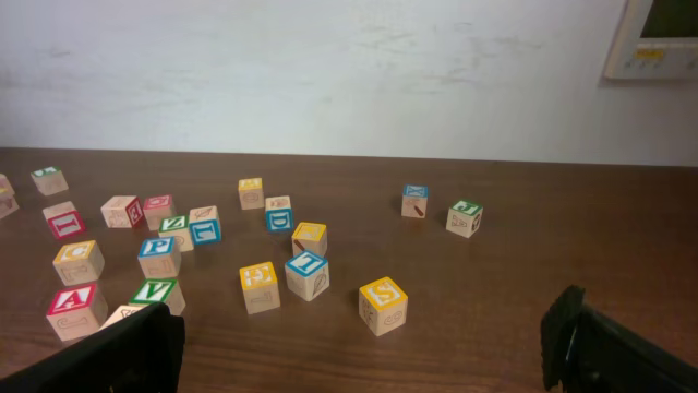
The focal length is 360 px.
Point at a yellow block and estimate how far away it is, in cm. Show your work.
Location: (384, 294)
Edges: (378, 279), (389, 306)
Apparent span = √((389 - 378)² + (306 - 279)²) = 29 px
Physical span ≈ 2.6 cm
Distance from the camera = focal length × physical span / apparent span = 360 × 2.6 / 29 = 32.3 cm
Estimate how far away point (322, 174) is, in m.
0.581
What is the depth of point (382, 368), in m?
0.275
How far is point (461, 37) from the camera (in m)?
0.538
